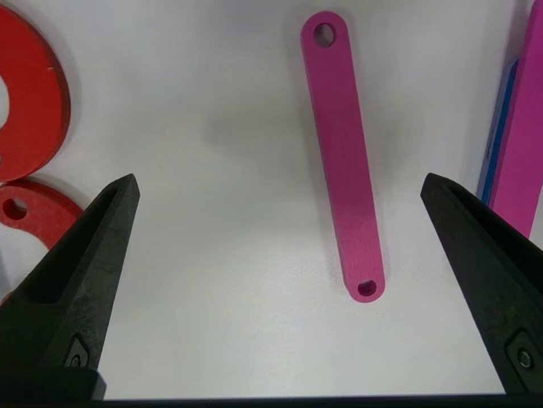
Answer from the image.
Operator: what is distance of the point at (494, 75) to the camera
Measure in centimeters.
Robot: 15.4
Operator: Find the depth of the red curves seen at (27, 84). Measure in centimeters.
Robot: 13.4
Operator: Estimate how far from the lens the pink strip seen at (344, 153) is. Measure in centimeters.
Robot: 15.4
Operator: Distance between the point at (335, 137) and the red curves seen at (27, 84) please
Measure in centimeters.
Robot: 12.2
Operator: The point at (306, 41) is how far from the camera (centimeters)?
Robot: 14.0
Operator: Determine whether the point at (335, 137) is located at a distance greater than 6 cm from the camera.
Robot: yes
